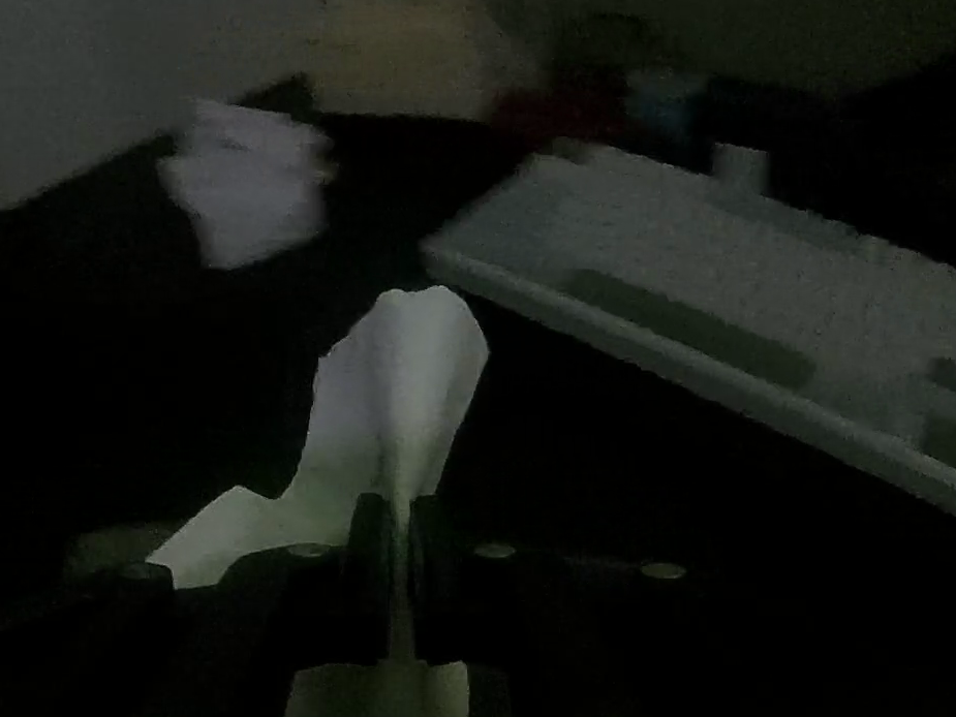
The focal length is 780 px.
depth reading for the white keyboard (cm) = 28.7
the white tissue at x=246, y=169 distance from lens (cm) = 44.6
the white tissue at x=246, y=169 - width (cm) = 9.1
